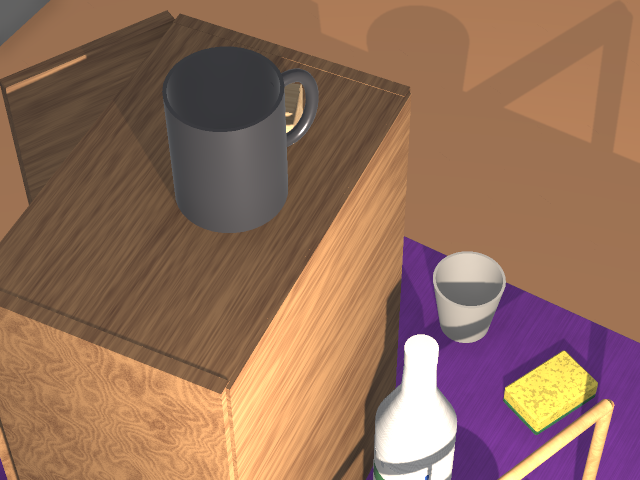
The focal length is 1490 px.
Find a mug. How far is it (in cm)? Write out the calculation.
Position in the image: (237, 159)
Endpoints: (195, 224), (255, 52)
Span in the image = √((255 − 195)² + (224 − 52)²) = 182 px
Actual span ≈ 13.8 cm
Depth = focal length × actual span ÷ span in the image = 1490 × 13.8 ÷ 182 = 113.0 cm
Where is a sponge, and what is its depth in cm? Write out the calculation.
Position in the image: (550, 392)
Endpoints: (516, 414), (584, 369)
Span in the image = √((584 − 516)² + (414 − 369)²) = 82 px
Actual span ≈ 8.9 cm
Depth = focal length × actual span ÷ span in the image = 1490 × 8.9 ÷ 82 = 161.7 cm
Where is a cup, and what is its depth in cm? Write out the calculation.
Position in the image: (467, 288)
Endpoints: (447, 335), (479, 253)
Span in the image = √((479 − 447)² + (335 − 253)²) = 88 px
Actual span ≈ 9.8 cm
Depth = focal length × actual span ÷ span in the image = 1490 × 9.8 ÷ 88 = 165.9 cm
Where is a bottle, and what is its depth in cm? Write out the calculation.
Position in the image: (415, 421)
Endpoints: (379, 406), (453, 409)
Span in the image = √((453 − 379)² + (409 − 406)²) = 74 px
Actual span ≈ 6.8 cm
Depth = focal length × actual span ÷ span in the image = 1490 × 6.8 ÷ 74 = 136.9 cm
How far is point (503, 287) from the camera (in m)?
1.617
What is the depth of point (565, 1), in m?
2.941
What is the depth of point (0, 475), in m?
1.564
